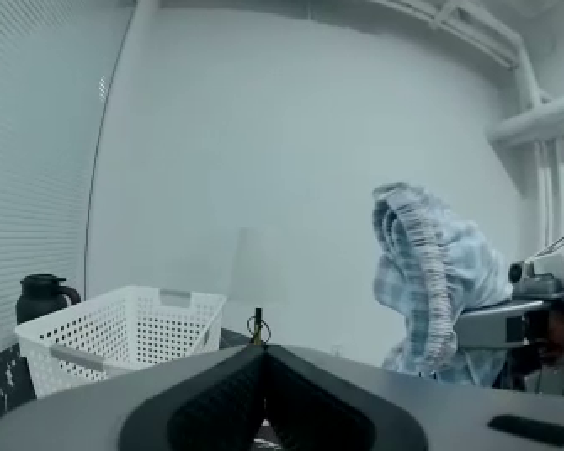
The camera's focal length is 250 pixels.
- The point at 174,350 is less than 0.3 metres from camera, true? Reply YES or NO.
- NO
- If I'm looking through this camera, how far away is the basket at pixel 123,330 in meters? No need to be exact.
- 0.50 metres
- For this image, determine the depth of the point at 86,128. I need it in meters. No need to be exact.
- 0.91 metres
